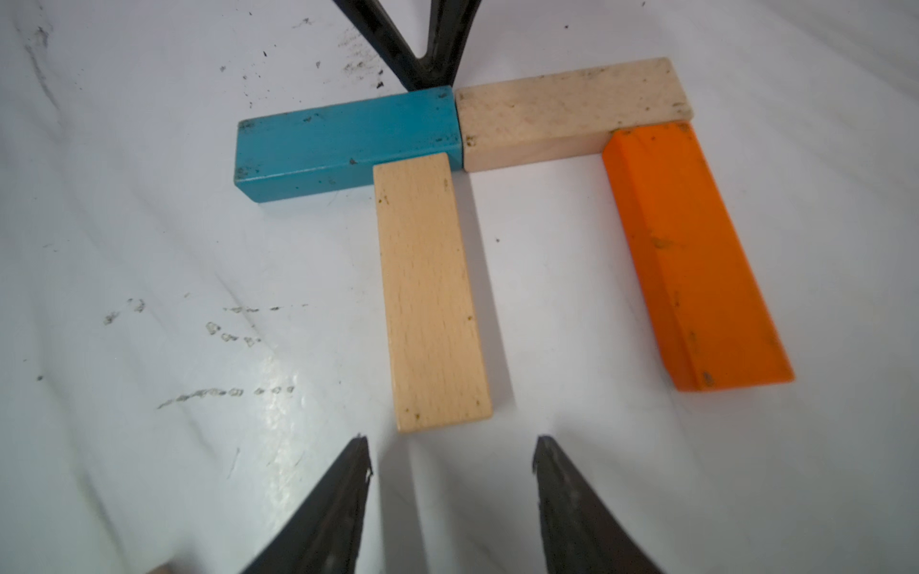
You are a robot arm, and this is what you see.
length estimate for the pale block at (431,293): 87 mm
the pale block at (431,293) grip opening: 29 mm
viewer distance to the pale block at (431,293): 105 mm
